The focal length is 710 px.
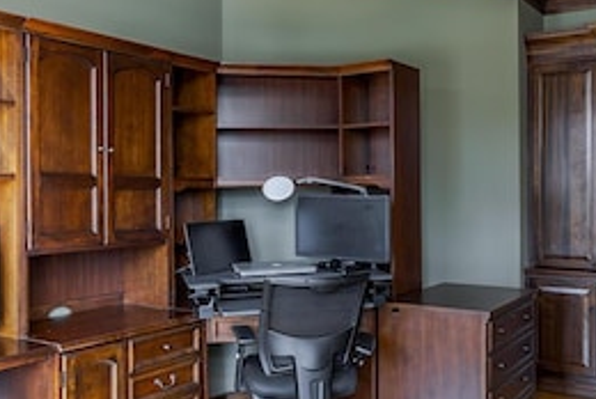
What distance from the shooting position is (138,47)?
3.19 m

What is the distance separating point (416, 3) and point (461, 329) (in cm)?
213

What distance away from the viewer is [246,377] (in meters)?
3.18

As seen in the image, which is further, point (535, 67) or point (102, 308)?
point (535, 67)

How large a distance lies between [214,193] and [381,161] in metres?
0.97

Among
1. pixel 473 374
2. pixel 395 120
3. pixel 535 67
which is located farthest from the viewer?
pixel 535 67

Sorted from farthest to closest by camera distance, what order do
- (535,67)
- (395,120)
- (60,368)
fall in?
(535,67), (395,120), (60,368)

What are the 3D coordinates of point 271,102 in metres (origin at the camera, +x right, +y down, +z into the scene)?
(-0.14, -0.57, 4.10)

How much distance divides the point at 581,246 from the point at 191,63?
8.53 feet

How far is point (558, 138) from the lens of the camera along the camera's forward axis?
4399mm

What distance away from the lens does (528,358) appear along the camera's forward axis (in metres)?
3.62

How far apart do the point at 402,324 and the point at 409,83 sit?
1323 millimetres

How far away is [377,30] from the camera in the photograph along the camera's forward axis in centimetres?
432

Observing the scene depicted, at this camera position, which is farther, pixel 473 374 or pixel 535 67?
pixel 535 67

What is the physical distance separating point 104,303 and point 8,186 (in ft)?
2.86

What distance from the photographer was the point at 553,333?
4.39m

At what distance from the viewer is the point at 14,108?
2.77m

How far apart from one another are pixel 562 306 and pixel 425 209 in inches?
41.0

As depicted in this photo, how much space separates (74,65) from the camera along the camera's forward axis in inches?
116

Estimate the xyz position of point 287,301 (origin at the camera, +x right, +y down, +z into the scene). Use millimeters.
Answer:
(-35, 426, 3024)

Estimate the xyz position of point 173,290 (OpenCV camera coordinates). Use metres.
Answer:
(-0.59, 0.43, 3.50)

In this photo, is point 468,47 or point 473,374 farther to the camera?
point 468,47

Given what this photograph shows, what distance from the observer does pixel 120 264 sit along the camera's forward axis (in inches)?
139
